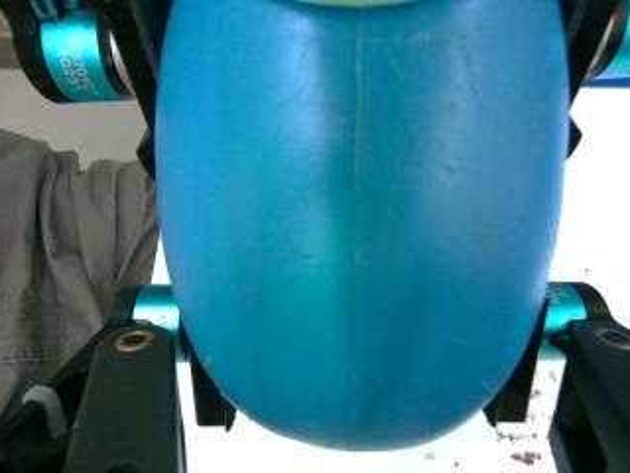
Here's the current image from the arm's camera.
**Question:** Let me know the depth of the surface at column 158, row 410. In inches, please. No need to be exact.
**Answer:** 2 inches.

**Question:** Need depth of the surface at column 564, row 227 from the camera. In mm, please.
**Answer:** 302 millimetres.

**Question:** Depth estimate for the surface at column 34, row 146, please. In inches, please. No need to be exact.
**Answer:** 14 inches.

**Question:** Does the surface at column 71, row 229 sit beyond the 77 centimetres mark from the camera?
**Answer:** No.

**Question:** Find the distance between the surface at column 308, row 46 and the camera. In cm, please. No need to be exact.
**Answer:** 4 centimetres.

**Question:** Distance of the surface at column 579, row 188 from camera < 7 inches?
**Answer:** No.

